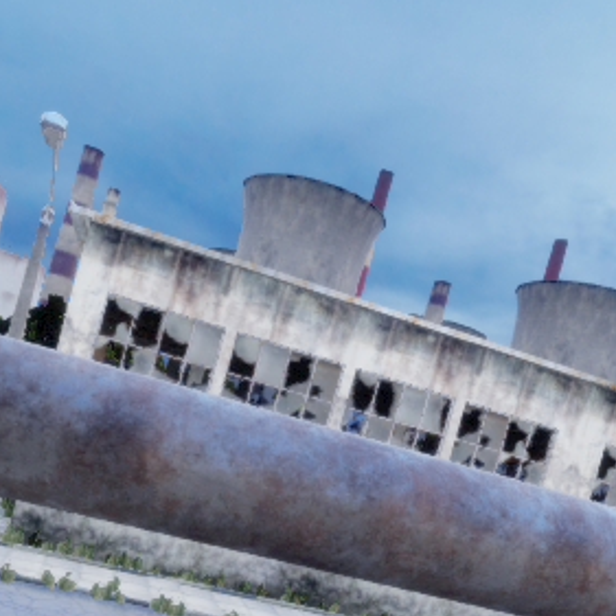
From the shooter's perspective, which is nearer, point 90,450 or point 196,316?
point 90,450

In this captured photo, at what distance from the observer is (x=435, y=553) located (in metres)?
2.64

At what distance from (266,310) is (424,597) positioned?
1113 cm

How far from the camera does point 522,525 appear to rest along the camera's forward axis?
2.77 m

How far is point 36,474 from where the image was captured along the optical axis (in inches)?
90.9

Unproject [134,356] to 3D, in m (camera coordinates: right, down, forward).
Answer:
(-11.81, 3.53, 47.22)

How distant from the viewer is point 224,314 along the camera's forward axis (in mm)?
22155

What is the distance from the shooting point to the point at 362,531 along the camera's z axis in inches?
101

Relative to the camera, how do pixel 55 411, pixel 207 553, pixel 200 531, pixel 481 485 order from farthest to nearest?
pixel 207 553 > pixel 481 485 > pixel 200 531 > pixel 55 411

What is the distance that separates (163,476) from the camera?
2390mm

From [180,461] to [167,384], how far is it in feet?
1.13

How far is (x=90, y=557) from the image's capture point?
19997 mm

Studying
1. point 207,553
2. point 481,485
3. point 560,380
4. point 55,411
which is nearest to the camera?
point 55,411

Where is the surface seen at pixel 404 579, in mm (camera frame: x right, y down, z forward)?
(389, 1099, 2689)

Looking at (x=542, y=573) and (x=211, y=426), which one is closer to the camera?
(x=211, y=426)

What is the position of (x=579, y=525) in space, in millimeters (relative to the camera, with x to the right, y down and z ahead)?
(1135, 921, 2884)

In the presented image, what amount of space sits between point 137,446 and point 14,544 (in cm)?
1948

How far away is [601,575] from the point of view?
2821 millimetres

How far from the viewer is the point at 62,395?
2366 millimetres

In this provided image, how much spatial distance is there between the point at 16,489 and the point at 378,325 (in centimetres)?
2141

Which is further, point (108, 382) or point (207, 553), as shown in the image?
point (207, 553)

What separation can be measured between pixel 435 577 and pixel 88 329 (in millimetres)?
19641

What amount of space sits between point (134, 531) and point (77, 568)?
7.60ft
